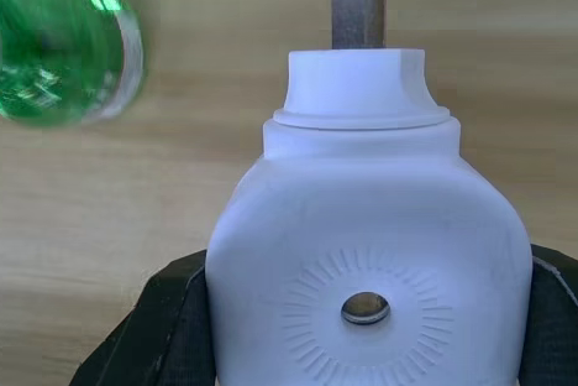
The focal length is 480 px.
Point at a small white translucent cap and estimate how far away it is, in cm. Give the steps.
Position in the image: (341, 89)
Edge pixels: (360, 50), (362, 129)
Apparent span = √((362 - 360)² + (129 - 50)²) = 79 px
Physical span ≈ 1.3 cm
Depth = focal length × physical span / apparent span = 480 × 1.3 / 79 = 7.9 cm
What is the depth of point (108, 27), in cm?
13.6
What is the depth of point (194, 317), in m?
0.080
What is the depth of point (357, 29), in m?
0.085
